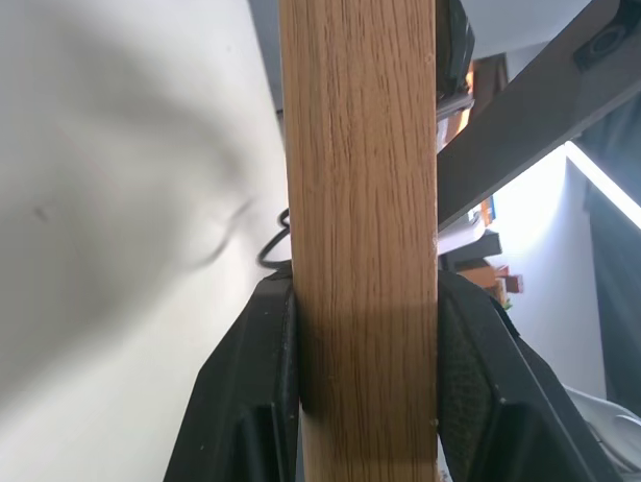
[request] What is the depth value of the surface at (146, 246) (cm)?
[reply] 22.4
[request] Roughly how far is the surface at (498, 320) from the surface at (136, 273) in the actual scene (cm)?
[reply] 18.7
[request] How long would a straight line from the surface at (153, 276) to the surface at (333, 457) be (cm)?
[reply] 17.1
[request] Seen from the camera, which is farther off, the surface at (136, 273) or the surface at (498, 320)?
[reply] surface at (136, 273)
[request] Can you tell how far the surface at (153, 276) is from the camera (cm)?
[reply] 22.4
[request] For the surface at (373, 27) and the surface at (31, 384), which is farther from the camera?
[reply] surface at (31, 384)
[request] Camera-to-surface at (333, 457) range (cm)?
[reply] 8.2
